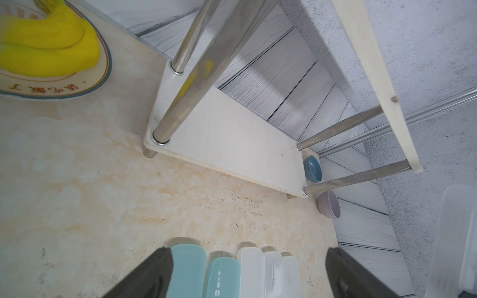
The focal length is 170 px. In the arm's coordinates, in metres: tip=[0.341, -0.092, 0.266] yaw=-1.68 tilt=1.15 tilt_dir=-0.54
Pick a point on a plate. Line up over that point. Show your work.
Plate: pixel (73, 85)
Going straight down, the gripper lands at: (132, 256)
Gap right in the picture ≈ -0.149 m
Gap up in the picture ≈ 0.220 m
Picture right, in the arm's axes = (cos(yaw), sin(yaw)) = (cos(-1.68), sin(-1.68)) = (-0.109, -0.994)
Picture up, in the arm's axes = (-sin(yaw), cos(yaw)) = (0.994, -0.109)
Move = gap right × picture right + gap up × picture up = -0.149 × (-0.109, -0.994) + 0.220 × (0.994, -0.109) = (0.235, 0.124) m
Target = tip + move = (0.341, -0.092) + (0.235, 0.124) = (0.576, 0.032) m
Distance to move = √(0.235² + 0.124²) = 0.266 m
Lined up to begin with (within 0.02 m)? 0.266 ≥ 0.02, so no
